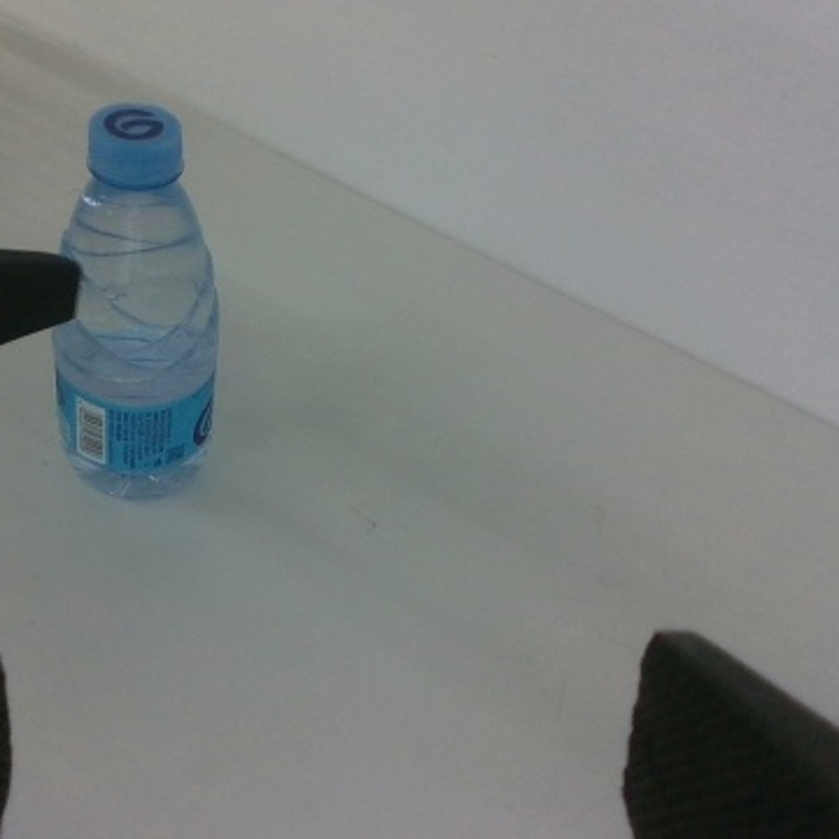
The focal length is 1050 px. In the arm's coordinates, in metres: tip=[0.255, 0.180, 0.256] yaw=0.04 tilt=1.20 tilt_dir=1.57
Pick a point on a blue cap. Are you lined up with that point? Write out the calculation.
Blue cap: at (134, 129)
Spot straight below the gripper: below the image
Error right in the image ≈ -0.047 m
Error up in the image ≈ 0.254 m
Image right, in the arm's axes = (cos(yaw), sin(yaw)) = (cos(0.04), sin(0.04)) = (0.999, 0.040)
Image up, in the arm's axes = (-sin(yaw), cos(yaw)) = (-0.040, 0.999)
Move = error right × image right + error up × image up = -0.047 × (0.999, 0.040) + 0.254 × (-0.040, 0.999) = (-0.057, 0.252) m
Target = tip + move = (0.255, 0.180) + (-0.057, 0.252) = (0.198, 0.432) m
Distance to move = √((-0.057)² + 0.252²) = 0.258 m
Lined up (within 0.02 m)? 0.258 ≥ 0.02, so no
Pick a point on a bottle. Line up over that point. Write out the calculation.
Bottle: at (138, 346)
Spot straight below the gripper: below the image
Error right in the image ≈ -0.043 m
Error up in the image ≈ 0.238 m
Image right, in the arm's axes = (cos(yaw), sin(yaw)) = (cos(0.04), sin(0.04)) = (0.999, 0.040)
Image up, in the arm's axes = (-sin(yaw), cos(yaw)) = (-0.040, 0.999)
Move = error right × image right + error up × image up = -0.043 × (0.999, 0.040) + 0.238 × (-0.040, 0.999) = (-0.052, 0.236) m
Target = tip + move = (0.255, 0.180) + (-0.052, 0.236) = (0.203, 0.416) m
Distance to move = √((-0.052)² + 0.236²) = 0.242 m
Lined up before the move (within 0.02 m)? 0.242 ≥ 0.02, so no
